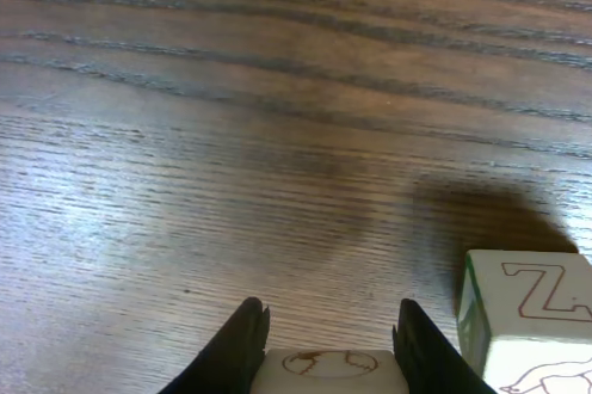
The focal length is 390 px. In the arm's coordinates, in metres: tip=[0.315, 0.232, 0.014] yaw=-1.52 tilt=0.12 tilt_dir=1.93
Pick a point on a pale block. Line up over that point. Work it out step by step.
Pale block: pixel (327, 369)
Going straight down, the gripper lands at: (328, 320)
Error right in the image ≈ 0.001 m
Error up in the image ≈ 0.000 m
Image right, in the arm's axes = (cos(yaw), sin(yaw)) = (cos(-1.52), sin(-1.52)) = (0.051, -0.999)
Image up, in the arm's axes = (-sin(yaw), cos(yaw)) = (0.999, 0.051)
Move = error right · image right + error up · image up = 0.001 · (0.051, -0.999) + 0.000 · (0.999, 0.051) = (0.000, -0.001) m
New position = tip + move = (0.315, 0.232) + (0.000, -0.001) = (0.315, 0.231) m
Distance to move = √(0.000² + (-0.001)²) = 0.001 m
Lined up before the move (within 0.02 m)? 0.001 < 0.02, so yes
